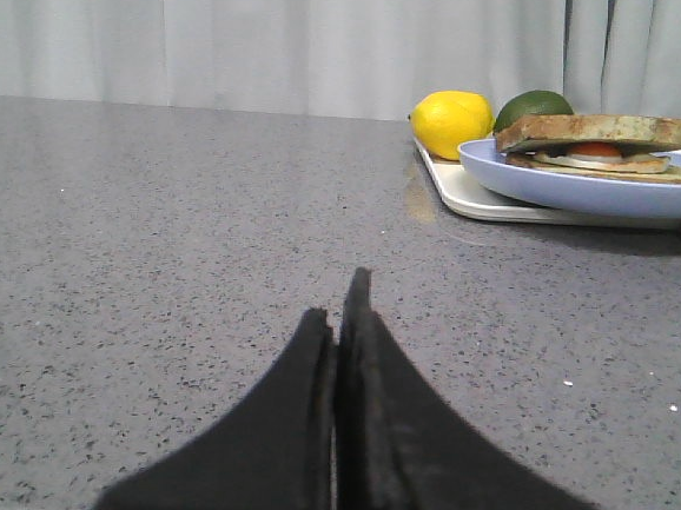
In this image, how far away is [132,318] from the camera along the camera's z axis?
296 mm

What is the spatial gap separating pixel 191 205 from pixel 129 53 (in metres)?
0.391

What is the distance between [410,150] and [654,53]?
14.77 inches

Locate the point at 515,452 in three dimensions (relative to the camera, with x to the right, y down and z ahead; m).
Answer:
(0.067, 0.075, 0.227)

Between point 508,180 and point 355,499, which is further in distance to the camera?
point 508,180

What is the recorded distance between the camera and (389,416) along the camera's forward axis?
3.13 inches

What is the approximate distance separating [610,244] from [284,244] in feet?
0.766

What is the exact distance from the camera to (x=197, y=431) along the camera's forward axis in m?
0.227

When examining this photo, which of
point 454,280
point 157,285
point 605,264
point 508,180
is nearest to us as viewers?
point 157,285

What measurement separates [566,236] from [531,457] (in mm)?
238

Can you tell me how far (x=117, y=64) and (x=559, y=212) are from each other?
22.93 inches

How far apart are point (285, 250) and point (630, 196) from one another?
0.749ft

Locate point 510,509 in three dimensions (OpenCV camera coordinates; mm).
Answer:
(17, 25, 59)

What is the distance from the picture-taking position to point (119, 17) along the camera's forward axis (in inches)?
27.82

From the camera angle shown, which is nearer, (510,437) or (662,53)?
(510,437)

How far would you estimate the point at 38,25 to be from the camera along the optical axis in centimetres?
71.7

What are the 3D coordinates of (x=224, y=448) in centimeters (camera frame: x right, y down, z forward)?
(-1.4, 2.2, 6.9)

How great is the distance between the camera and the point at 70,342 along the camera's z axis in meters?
0.276

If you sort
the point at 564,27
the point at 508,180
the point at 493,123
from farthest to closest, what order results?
the point at 564,27 → the point at 493,123 → the point at 508,180

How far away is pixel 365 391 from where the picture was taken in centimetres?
8.9

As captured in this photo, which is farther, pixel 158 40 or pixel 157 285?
pixel 158 40

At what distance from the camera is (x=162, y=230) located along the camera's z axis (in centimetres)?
39.8

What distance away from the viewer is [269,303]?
12.45 inches
